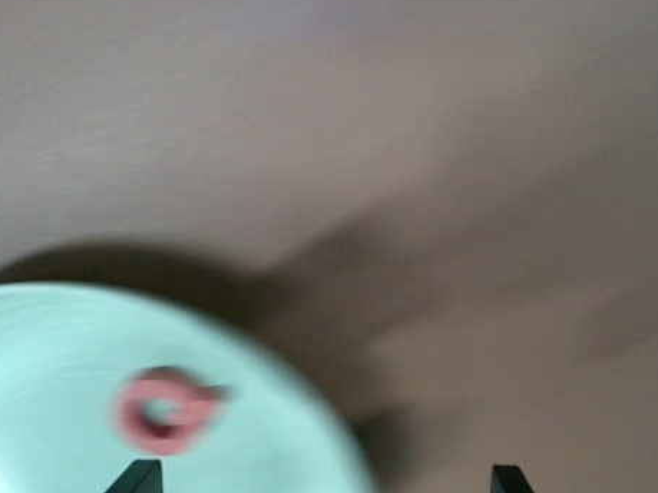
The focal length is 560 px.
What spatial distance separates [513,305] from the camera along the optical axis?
0.607ft

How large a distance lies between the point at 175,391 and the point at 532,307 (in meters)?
0.128

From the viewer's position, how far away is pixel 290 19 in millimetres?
163

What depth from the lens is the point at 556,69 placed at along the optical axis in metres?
0.160

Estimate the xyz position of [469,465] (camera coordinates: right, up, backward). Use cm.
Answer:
(5.5, -8.5, -20.8)

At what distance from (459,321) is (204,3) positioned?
127mm

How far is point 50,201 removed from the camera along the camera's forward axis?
0.615 ft

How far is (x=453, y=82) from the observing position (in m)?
0.164

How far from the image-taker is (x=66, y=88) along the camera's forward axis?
0.175 m

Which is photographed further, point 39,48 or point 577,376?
point 577,376

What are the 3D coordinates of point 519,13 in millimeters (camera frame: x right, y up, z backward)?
(54, 65, -157)

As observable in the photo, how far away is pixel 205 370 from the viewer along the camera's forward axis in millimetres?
199

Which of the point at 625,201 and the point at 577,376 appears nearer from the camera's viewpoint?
the point at 625,201

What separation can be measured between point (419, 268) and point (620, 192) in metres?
0.067

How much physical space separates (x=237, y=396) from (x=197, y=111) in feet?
0.328

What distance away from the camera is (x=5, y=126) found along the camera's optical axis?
181 mm

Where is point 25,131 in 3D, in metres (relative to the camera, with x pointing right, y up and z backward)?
(-0.094, 0.036, -0.181)

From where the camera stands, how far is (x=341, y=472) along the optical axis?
18.0 cm

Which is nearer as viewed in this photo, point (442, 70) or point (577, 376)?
point (442, 70)

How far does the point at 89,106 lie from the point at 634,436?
22.1 cm

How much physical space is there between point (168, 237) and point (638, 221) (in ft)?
0.501
